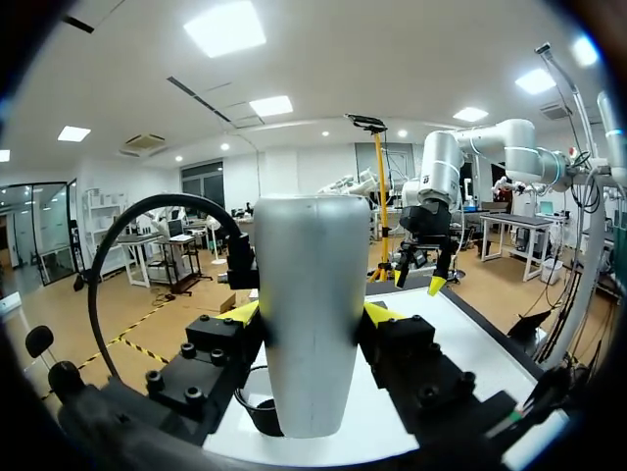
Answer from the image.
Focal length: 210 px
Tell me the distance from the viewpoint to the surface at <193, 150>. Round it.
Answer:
4.14 meters, roughly.
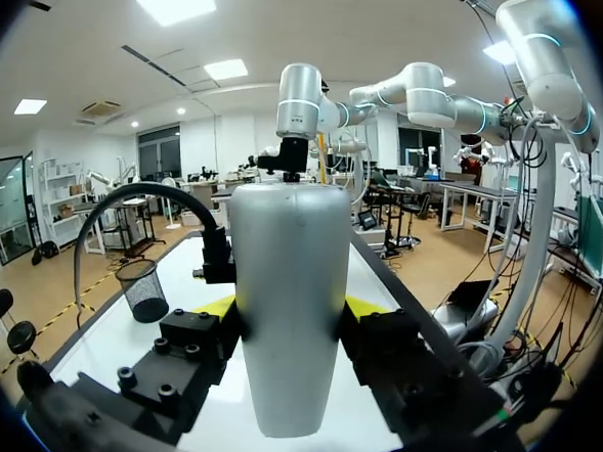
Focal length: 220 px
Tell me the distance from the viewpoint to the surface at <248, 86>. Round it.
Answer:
3.29 meters, roughly.
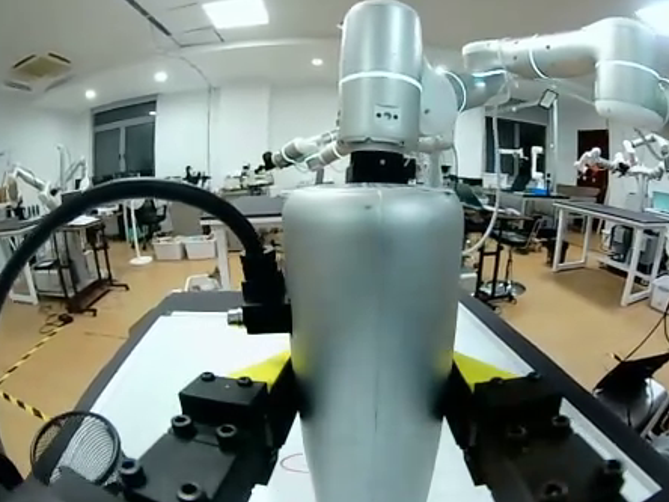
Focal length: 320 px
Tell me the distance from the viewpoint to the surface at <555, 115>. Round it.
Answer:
3.33 meters, roughly.
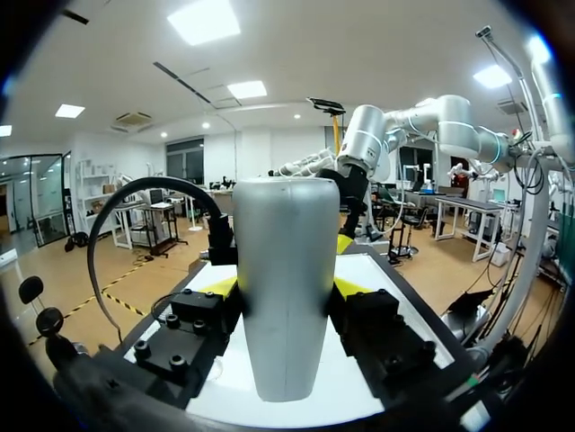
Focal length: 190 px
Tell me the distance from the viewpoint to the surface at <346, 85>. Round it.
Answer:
2.61 meters, roughly.
